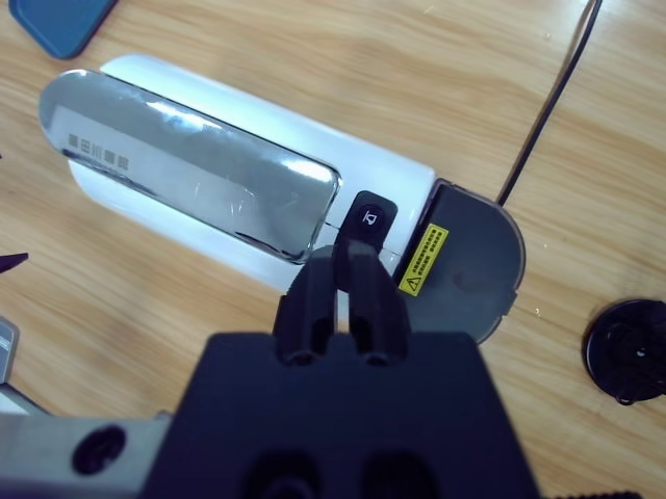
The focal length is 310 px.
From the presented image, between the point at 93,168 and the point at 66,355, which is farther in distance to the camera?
the point at 66,355

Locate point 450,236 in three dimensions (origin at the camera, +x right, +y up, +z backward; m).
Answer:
(0.066, 0.016, -0.187)

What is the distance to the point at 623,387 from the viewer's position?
1.057ft

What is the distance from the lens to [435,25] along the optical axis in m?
0.334

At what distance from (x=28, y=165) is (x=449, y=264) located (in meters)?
0.580

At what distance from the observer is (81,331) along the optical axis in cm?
43.0

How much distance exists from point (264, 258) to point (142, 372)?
0.381 meters

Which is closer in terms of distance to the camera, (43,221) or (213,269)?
(213,269)

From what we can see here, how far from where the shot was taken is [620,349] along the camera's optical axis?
31.9cm

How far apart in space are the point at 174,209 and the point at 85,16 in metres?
0.456

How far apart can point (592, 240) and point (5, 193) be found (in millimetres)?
772

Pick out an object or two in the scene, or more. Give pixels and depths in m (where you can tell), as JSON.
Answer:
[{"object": "black button", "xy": [370, 219], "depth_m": 0.140}, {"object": "silver lid", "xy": [199, 173], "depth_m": 0.151}, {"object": "grey water tank", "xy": [474, 266]}, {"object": "yellow warning label", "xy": [424, 259], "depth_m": 0.190}]

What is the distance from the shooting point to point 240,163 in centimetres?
14.8

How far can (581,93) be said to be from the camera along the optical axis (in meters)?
0.317

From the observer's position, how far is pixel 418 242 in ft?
0.623

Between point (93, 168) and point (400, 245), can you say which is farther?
point (93, 168)

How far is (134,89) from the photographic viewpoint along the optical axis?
0.520 feet

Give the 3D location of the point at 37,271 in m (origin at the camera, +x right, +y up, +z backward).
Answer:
(-0.436, -0.012, -0.435)
